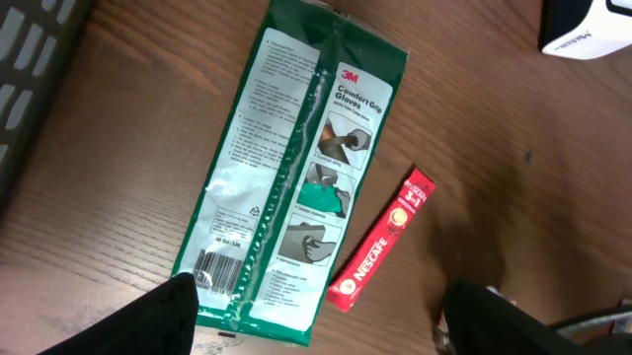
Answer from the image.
Distance and direction, both horizontal and vertical, from the gripper's aim to the green packet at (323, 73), in mm? Format: JSON Use signs: + is left and up.

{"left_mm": -4, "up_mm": 31}

Advance the TCP 300 millimetres along its approach direction: would it remain short of the barcode? Format: JSON

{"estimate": false}

Is the barcode left or right of the robot hand? Format: JSON

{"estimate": "left"}

How deep is the green packet relative to the fingertips, in the gripper's pointing direction, in mm? Format: JSON

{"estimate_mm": 224}

